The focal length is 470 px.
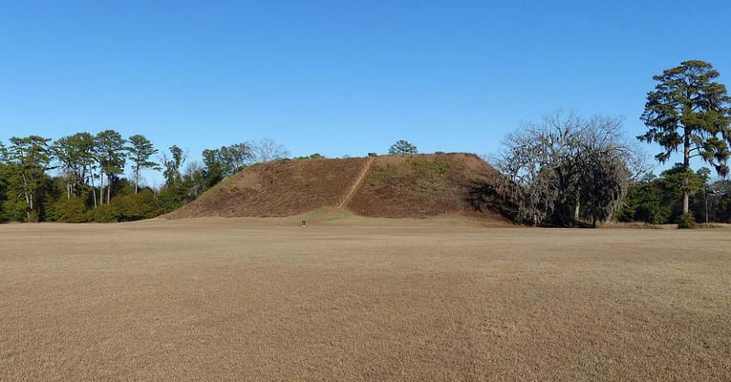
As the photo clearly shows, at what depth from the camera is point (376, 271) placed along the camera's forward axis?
450 inches

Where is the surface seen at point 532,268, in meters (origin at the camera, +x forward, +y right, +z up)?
(11.73, 4.15, -1.93)

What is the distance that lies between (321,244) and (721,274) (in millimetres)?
13271

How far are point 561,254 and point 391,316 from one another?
9974 millimetres

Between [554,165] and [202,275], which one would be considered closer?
[202,275]

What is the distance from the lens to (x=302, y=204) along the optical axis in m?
54.0

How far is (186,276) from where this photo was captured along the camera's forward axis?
10922 millimetres

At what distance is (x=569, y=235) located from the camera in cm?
2630

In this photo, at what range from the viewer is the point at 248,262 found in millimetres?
13523

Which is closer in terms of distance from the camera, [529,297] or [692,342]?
[692,342]

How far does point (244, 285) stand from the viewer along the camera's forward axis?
32.0ft

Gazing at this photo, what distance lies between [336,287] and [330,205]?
43.4 metres

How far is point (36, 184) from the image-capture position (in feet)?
216

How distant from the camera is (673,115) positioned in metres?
38.6

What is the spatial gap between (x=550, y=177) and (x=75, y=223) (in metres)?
53.8

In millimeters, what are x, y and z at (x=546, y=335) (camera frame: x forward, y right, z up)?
(6113, 2338, -1874)

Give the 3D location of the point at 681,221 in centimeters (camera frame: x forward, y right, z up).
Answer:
(3684, 2467, -235)

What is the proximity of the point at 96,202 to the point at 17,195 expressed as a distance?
45.0ft

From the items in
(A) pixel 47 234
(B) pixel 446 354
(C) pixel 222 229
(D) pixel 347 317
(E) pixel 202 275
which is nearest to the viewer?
(B) pixel 446 354

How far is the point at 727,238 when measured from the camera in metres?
23.0

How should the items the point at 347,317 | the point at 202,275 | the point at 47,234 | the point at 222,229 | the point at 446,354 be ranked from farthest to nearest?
1. the point at 222,229
2. the point at 47,234
3. the point at 202,275
4. the point at 347,317
5. the point at 446,354

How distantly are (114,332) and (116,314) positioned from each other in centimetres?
108

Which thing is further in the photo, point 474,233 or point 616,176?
point 616,176
